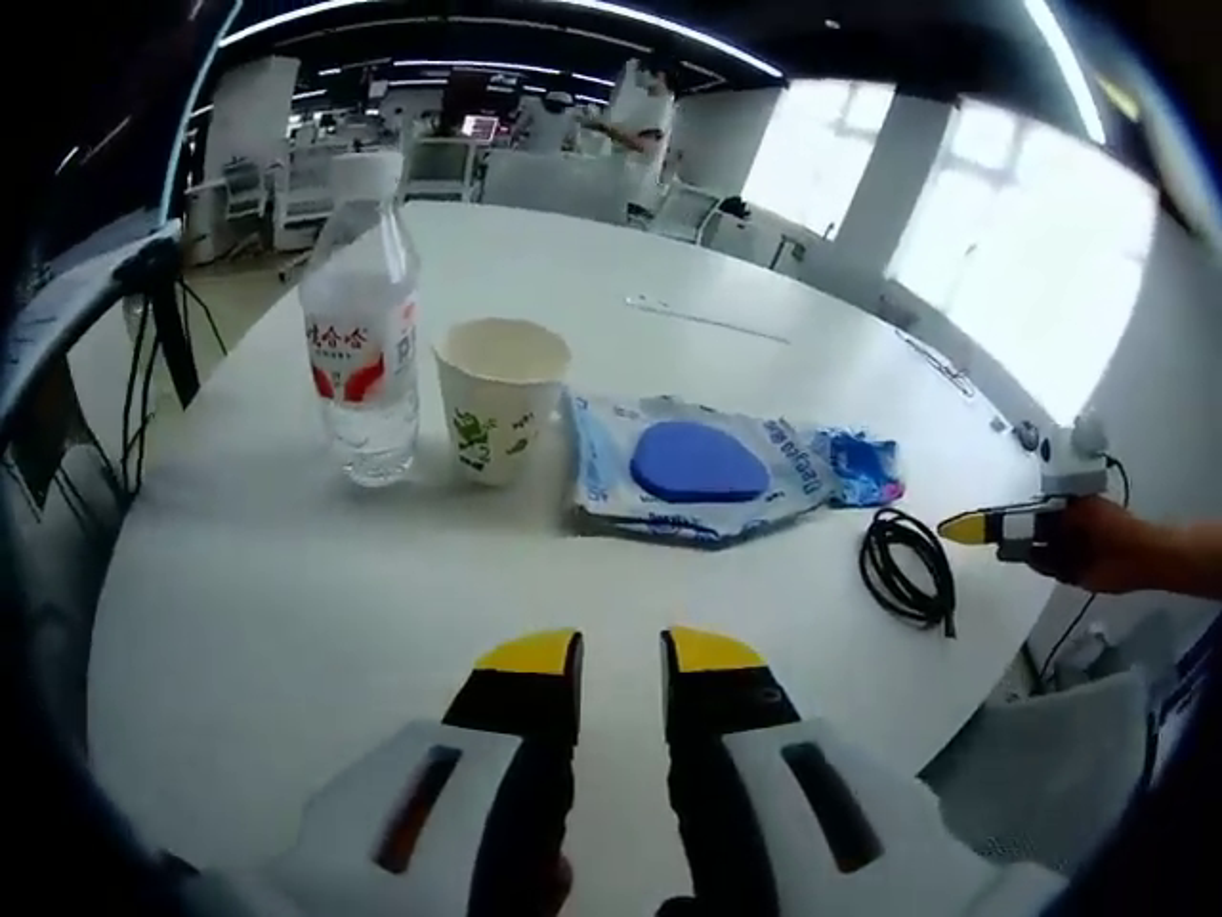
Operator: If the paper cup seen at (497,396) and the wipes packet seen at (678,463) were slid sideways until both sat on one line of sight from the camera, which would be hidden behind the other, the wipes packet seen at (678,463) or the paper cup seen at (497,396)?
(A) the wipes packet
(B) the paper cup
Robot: (A) the wipes packet
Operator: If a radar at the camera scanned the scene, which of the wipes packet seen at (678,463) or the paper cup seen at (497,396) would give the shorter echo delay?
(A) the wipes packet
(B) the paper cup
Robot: (B) the paper cup
